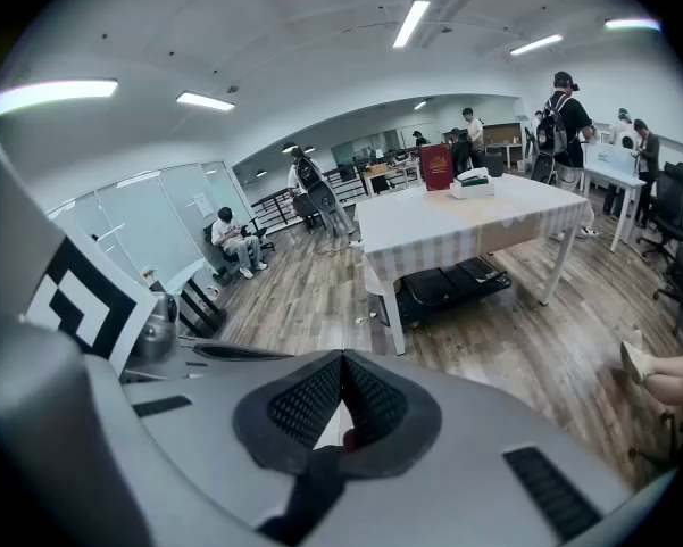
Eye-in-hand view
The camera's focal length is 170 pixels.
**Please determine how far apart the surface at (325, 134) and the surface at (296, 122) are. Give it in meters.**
Straight line: 1.045 m.

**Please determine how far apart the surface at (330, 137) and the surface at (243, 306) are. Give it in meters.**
Straight line: 4.664 m.

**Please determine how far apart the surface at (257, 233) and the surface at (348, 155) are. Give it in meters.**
Straight line: 3.237 m.

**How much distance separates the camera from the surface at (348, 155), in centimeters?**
Looks like 415.6 cm.

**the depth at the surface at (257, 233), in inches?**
128.6 in or so.

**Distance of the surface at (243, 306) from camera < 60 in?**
no

